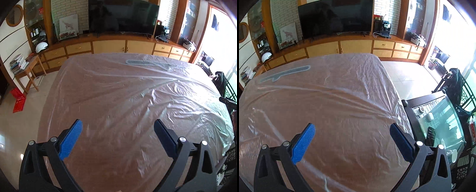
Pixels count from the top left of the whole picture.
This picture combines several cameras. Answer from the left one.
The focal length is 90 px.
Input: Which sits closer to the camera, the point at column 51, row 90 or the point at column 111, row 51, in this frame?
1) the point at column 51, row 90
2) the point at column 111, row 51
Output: 1)
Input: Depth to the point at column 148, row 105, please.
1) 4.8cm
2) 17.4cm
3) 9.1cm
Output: 2)
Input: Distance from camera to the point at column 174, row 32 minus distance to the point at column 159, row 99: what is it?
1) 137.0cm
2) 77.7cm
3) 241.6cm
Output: 1)
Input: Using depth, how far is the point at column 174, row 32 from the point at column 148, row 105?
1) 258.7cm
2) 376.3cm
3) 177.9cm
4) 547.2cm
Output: 1)
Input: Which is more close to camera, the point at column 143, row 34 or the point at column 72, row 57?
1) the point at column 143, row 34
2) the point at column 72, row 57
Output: 2)
